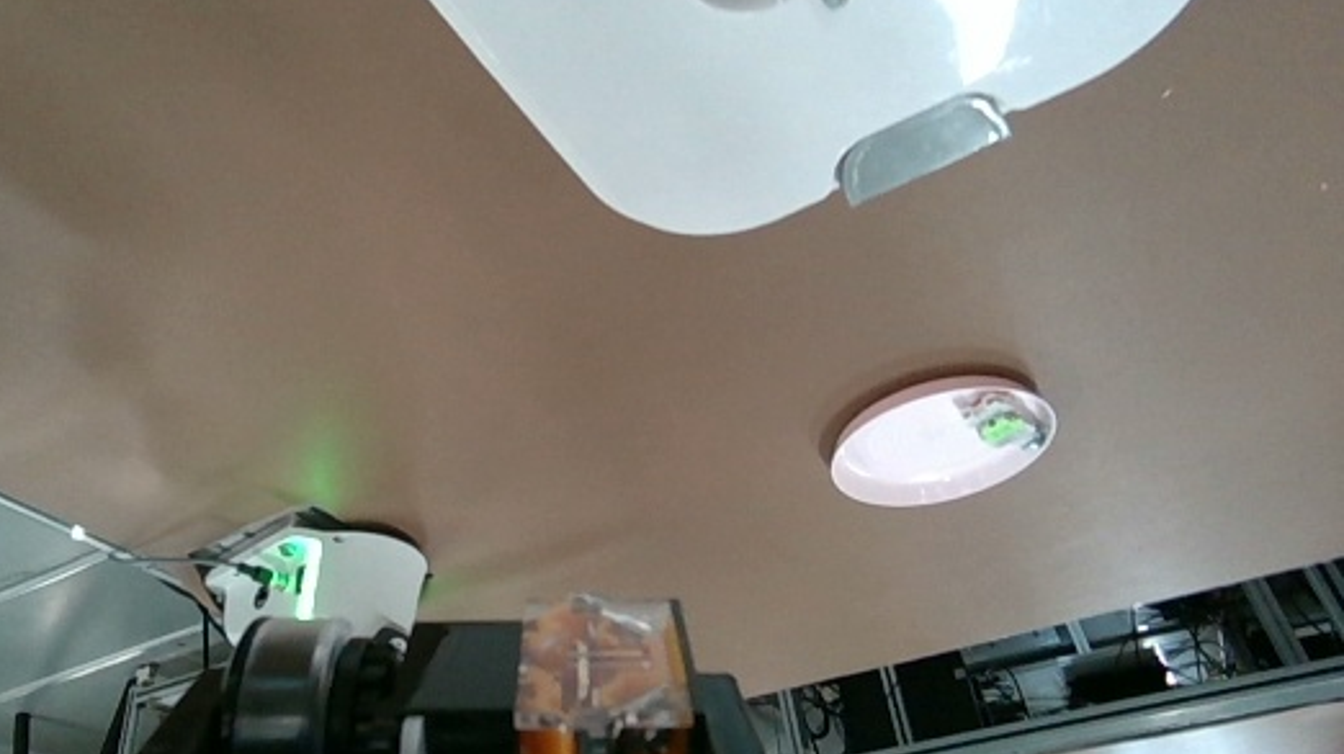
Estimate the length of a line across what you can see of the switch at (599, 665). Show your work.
Actual span ≈ 2.4 cm
Opposite edges: (521, 665), (688, 665)
Span in the image = 688 − 521 = 167 px
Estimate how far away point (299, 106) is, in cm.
53.7
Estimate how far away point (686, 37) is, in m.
0.339
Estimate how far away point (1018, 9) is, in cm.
33.7
